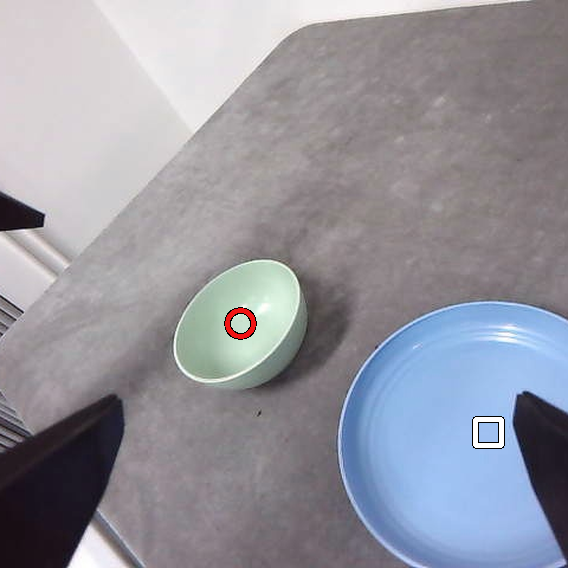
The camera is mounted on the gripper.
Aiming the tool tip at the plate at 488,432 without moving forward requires 12 cm to the right and 16 cm down.
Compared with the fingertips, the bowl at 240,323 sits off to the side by 8 cm to the left.
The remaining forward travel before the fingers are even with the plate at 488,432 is 21 cm.
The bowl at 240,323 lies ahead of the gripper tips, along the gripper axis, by 41 cm.
